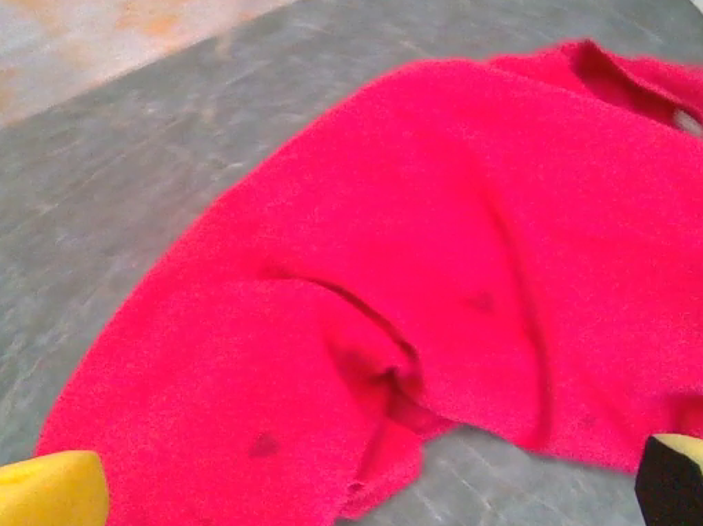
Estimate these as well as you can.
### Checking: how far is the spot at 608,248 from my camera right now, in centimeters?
27.2 centimeters.

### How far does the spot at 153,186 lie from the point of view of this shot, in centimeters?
39.1 centimeters.

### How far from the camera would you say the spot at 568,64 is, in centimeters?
34.4 centimeters.

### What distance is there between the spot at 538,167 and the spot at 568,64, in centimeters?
9.7 centimeters.

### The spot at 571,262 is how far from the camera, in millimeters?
270 millimeters.

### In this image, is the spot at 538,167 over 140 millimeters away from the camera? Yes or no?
Yes.

